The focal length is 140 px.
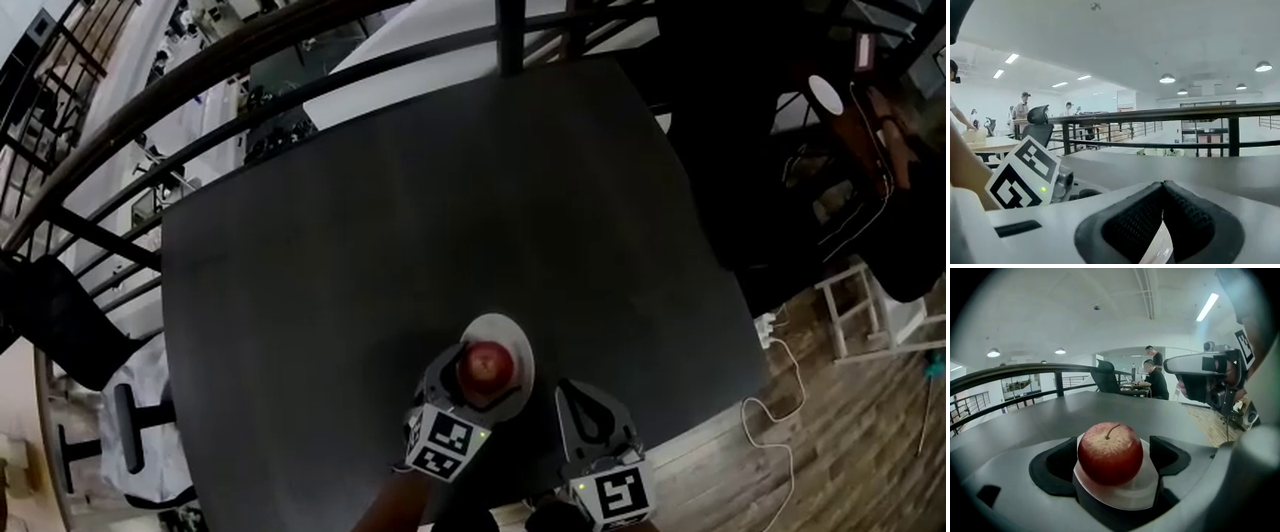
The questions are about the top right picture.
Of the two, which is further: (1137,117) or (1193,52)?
(1193,52)

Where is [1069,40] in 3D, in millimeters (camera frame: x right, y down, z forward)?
(-1233, -2111, 3060)

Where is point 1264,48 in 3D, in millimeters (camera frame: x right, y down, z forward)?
(4461, -2609, 2098)

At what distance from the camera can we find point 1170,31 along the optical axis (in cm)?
296.5

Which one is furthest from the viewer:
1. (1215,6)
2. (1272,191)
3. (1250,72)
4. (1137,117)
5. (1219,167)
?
(1250,72)

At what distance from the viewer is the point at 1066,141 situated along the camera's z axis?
142.5 centimetres

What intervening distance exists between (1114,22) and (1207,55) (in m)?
3.16

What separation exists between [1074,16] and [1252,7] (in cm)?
426.7

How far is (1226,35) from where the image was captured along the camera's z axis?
242.0 cm

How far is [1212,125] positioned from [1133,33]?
546.2 cm

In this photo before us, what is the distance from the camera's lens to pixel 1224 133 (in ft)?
17.25

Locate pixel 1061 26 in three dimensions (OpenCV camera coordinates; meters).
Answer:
(-1.410, -2.308, 2.762)

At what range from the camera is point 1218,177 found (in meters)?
0.39

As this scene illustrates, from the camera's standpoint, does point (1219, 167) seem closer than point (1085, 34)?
Yes

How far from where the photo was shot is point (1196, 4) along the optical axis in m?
1.87

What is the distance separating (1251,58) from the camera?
2.69 m

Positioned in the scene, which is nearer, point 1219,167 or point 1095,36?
point 1219,167

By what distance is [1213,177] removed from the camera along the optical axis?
1.302ft

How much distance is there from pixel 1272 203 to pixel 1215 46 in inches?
187.27

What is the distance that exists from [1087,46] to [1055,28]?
92.8 cm

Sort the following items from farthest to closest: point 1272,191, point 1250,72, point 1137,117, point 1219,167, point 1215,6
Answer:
point 1250,72 > point 1215,6 > point 1137,117 > point 1219,167 > point 1272,191

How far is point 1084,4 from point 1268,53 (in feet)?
18.71

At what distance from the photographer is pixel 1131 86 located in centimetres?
529.8
